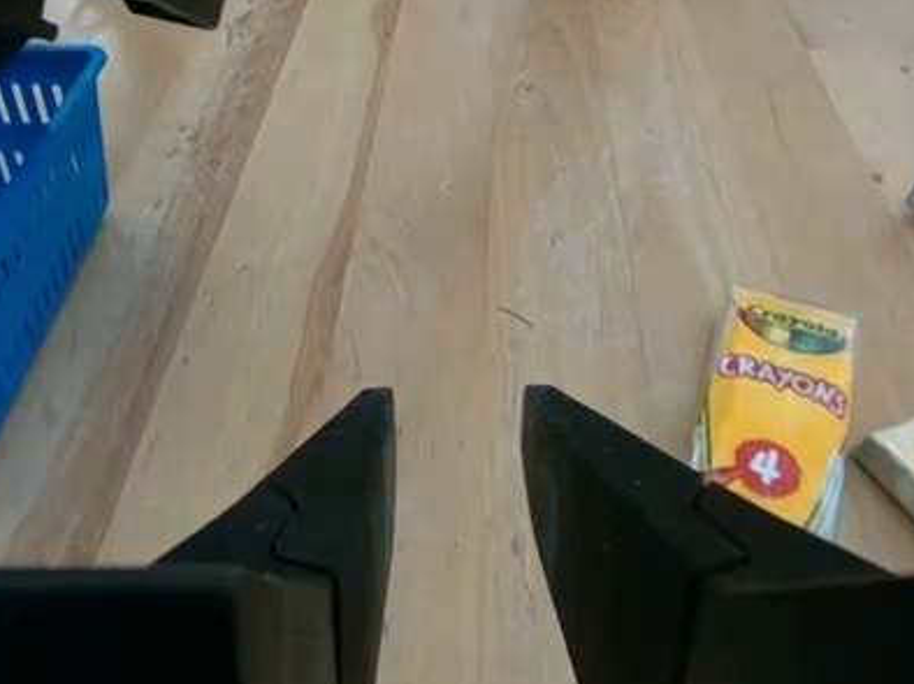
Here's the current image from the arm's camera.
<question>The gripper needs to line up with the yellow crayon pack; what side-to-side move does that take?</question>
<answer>Right: 9.3 cm</answer>
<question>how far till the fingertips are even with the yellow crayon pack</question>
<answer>About 7.8 cm</answer>
